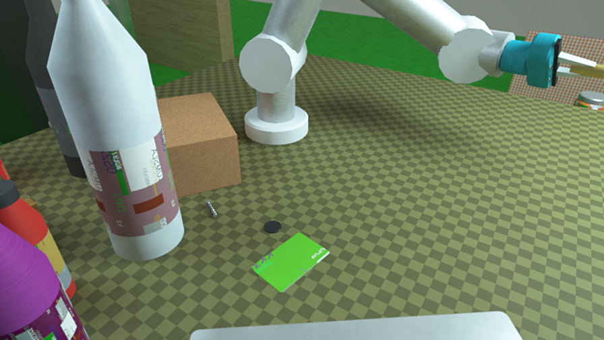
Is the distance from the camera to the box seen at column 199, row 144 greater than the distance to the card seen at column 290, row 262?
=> yep
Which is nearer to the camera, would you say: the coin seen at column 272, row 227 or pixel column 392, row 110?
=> It's the coin seen at column 272, row 227.
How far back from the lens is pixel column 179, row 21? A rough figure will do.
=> Depth: 2609 millimetres.
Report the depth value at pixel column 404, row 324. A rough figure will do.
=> That's 376 millimetres.
